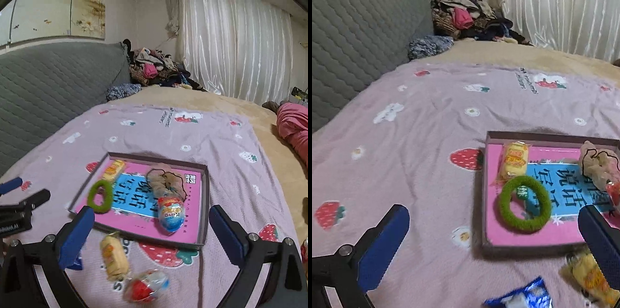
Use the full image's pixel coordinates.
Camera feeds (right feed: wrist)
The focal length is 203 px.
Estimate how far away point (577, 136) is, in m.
0.399
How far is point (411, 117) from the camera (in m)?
0.441
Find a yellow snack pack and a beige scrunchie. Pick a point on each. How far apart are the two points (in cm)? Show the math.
Yellow snack pack: pixel (515, 161), depth ≈ 33.0 cm
Beige scrunchie: pixel (598, 165), depth ≈ 31.3 cm
Gap in the image plane ≈ 14.4 cm
Depth gap = 33.0 − 31.3 = 1.7 cm
Total distance = √(gap in the image plane² + depth gap²) = √(14.4² + 1.7²) = 14.5 cm
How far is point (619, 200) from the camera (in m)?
0.262
